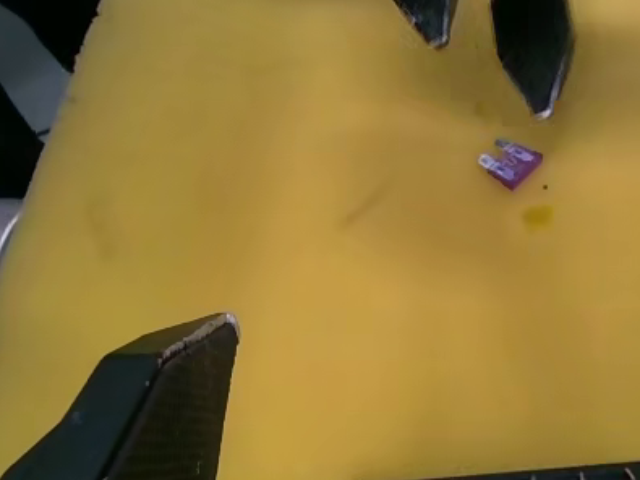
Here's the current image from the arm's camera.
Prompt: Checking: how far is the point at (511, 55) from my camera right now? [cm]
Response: That's 22.3 cm.

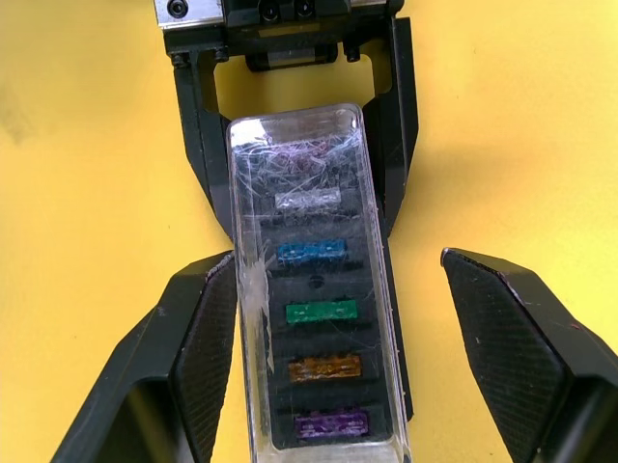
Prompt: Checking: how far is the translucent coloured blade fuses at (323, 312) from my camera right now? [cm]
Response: That's 10.5 cm.

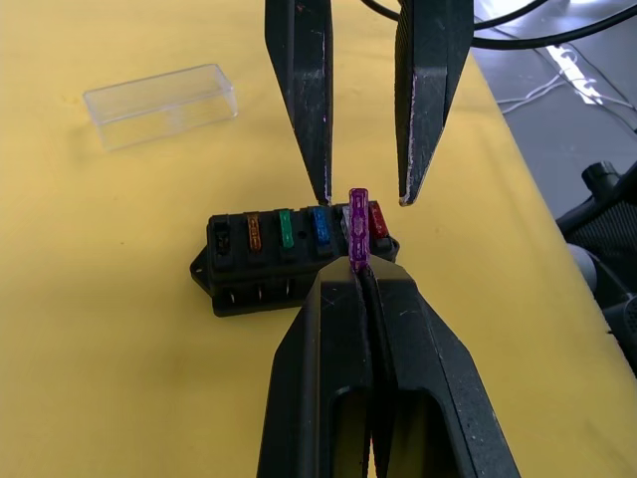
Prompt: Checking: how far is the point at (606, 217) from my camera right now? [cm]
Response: That's 56.9 cm.

